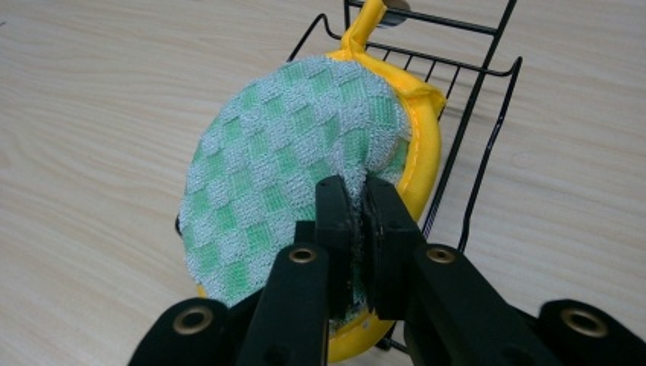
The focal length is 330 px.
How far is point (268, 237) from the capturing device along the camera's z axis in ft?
0.39

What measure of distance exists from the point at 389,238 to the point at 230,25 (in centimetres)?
34.3

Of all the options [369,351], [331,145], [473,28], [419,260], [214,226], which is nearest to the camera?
[419,260]

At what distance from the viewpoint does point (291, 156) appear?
12.3cm

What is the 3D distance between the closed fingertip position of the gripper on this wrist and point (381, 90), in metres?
0.04

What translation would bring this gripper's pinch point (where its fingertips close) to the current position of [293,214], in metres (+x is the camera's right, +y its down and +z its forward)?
(-0.019, 0.004, 0.003)

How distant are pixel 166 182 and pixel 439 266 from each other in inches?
9.75

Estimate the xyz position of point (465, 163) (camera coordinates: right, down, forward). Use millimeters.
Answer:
(103, -13, 238)

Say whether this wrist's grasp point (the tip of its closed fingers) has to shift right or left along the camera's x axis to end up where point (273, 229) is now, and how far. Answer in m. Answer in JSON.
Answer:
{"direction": "left", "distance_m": 0.026}

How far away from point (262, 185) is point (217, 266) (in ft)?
0.12

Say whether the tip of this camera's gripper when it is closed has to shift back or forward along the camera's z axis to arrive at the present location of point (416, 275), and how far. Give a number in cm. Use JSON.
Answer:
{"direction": "back", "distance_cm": 4.4}

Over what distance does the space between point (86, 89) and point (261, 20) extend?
189 mm

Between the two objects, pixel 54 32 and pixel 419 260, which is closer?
pixel 419 260

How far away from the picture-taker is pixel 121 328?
0.706 feet

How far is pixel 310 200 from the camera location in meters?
0.11

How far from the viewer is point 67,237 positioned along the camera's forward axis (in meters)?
0.25

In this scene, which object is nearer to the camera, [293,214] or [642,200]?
[293,214]

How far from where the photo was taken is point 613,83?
253 millimetres

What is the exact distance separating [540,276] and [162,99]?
330 mm

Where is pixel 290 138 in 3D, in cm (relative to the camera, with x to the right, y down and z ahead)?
(-1.2, -1.7, 12.6)

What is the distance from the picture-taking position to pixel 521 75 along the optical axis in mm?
268

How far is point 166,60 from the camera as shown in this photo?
0.33 m

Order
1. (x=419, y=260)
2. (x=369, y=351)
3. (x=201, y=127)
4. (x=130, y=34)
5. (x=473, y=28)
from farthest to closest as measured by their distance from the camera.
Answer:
1. (x=130, y=34)
2. (x=201, y=127)
3. (x=473, y=28)
4. (x=369, y=351)
5. (x=419, y=260)

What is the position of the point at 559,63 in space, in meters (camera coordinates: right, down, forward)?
(0.194, -0.097, 0.268)

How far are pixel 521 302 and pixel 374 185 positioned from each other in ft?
0.51

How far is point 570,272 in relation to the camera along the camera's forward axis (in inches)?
7.73
